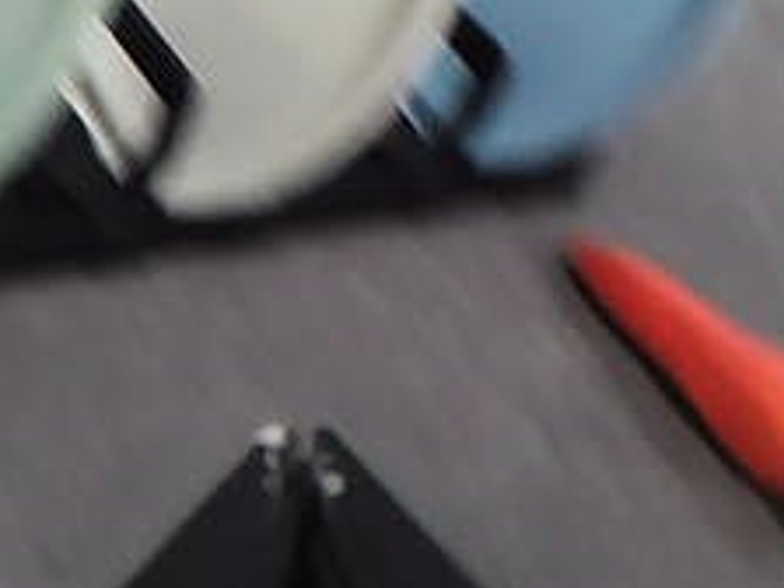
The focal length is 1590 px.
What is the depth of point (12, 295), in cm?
52.9
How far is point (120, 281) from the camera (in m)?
0.548
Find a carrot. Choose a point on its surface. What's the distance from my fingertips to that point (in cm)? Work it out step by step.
Where the fingertips would meet: at (298, 483), depth ≈ 13.3 cm
Carrot: at (757, 397), depth ≈ 54.8 cm
Ahead = object depth - fingertip depth = 54.8 - 13.3 = 41.5 cm
Right of the fingertips ≈ 15.8 cm
Down from the fingertips ≈ 5.4 cm
Distance = √(ahead² + right² + down²) = √(41.5² + 15.8² + 5.4²) = 44.7 cm
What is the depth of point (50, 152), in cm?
56.6
